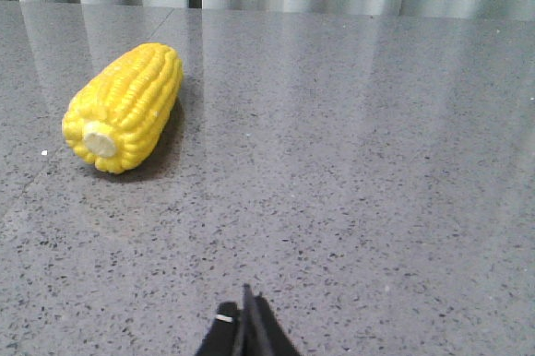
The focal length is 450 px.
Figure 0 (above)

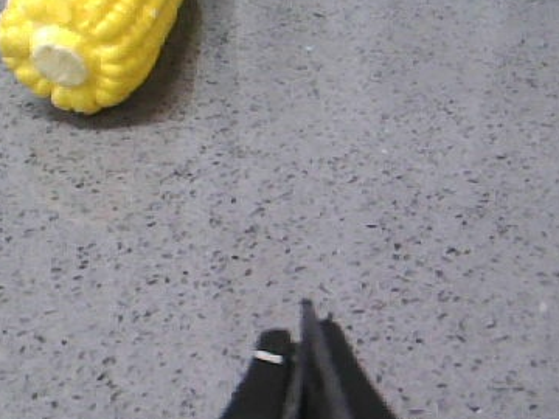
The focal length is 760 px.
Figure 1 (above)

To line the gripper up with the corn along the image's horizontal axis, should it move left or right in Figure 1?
Left.

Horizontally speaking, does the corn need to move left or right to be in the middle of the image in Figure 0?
Right.

